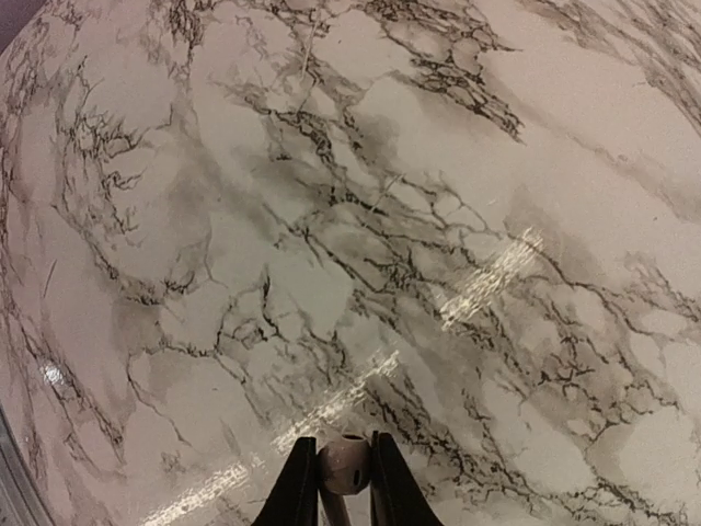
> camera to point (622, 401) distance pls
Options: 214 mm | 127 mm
127 mm
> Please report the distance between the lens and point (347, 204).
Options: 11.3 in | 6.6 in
6.6 in
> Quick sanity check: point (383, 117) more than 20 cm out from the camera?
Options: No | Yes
No
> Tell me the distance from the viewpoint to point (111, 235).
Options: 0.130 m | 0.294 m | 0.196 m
0.196 m
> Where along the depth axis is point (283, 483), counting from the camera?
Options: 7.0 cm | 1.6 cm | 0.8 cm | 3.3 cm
7.0 cm
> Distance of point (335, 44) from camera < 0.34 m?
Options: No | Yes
Yes
